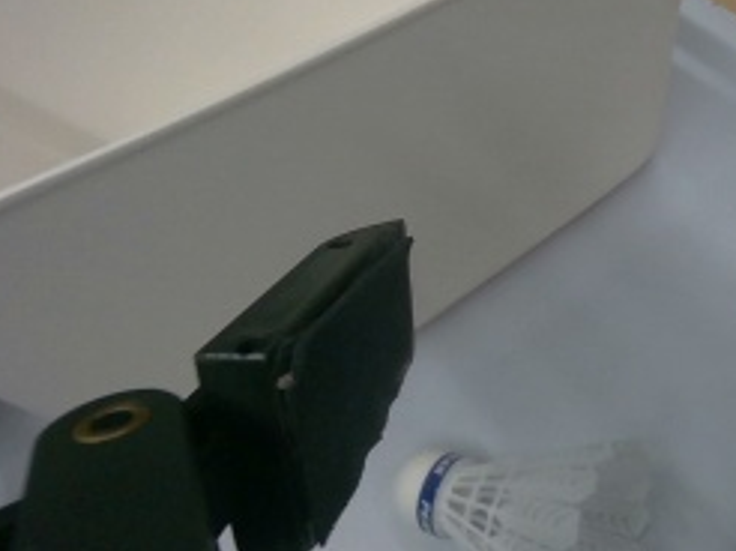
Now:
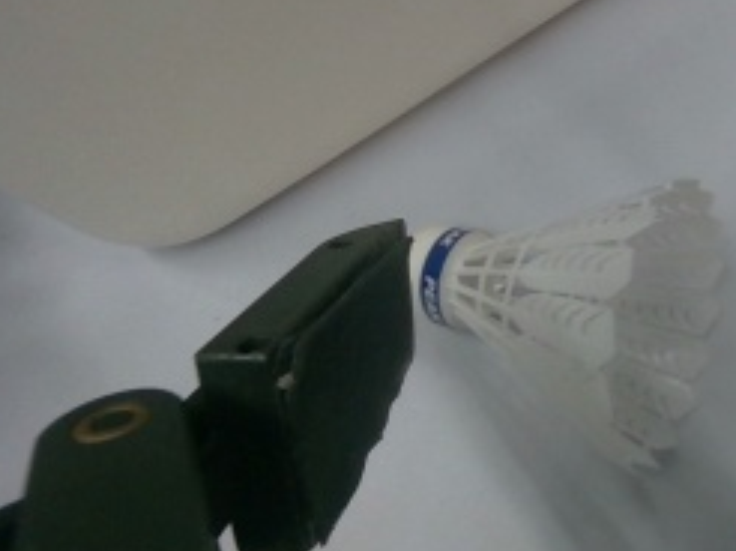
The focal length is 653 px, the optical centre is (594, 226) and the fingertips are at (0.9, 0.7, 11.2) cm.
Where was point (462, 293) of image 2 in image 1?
[450, 515]
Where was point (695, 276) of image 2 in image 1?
[632, 490]
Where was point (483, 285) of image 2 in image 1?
[469, 505]
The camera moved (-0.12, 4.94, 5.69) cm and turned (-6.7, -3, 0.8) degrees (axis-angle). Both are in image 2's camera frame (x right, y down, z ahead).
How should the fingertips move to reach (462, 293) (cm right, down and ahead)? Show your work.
Same point in image 1: (450, 515)
Lens distortion: small
Without the rotation = (450, 515) rotated by (6.7, 3, -0.8) degrees = (494, 427)
Shift in y = 427 − 293 = 134 px
Pixels from centre = 427 − 226 = 201 px
Depth = (focal length × move down − pixels from centre × move ahead) / shift = (653 × 4.94 − 201 × 5.69) / 134 = (3225.82 − 1143.69) / 134 = 2082.13 / 134 = 15.5 cm
Right of the camera = (x − centre x) × depth / focal length = (462 − 594) × 15.5 / 653 = -3.1 cm
Down from the camera = (y − centre y) × depth / focal length = (293 − 226) × 15.5 / 653 = 1.6 cm
Offset = (right, down, depth) − fingertips = (-3.1, 1.6, 15.5) − (0.9, 0.7, 11.2) = (-4.0, 0.9, 4.3) cm
Between the fingers? no
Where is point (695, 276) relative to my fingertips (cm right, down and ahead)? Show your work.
Same point in image 1: (632, 490)
Lens distortion: small
Without the rotation = (632, 490) rotated by (6.7, 3, -0.8) degrees = (667, 405)
Shift in y = 405 − 276 = 129 px
Pixels from centre = 405 − 226 = 179 px
Depth = (focal length × move down − pixels from centre × move ahead) / shift = (653 × 4.94 − 179 × 5.69) / 129 = (3225.82 − 1018.51) / 129 = 2207.31 / 129 = 17.1 cm
Right of the camera = (x − centre x) × depth / focal length = (695 − 594) × 17.1 / 653 = 2.6 cm
Down from the camera = (y − centre y) × depth / focal length = (276 − 226) × 17.1 / 653 = 1.3 cm
Offset = (right, down, depth) − fingertips = (2.6, 1.3, 17.1) − (0.9, 0.7, 11.2) = (1.7, 0.6, 5.9) cm
Between the fingers? no
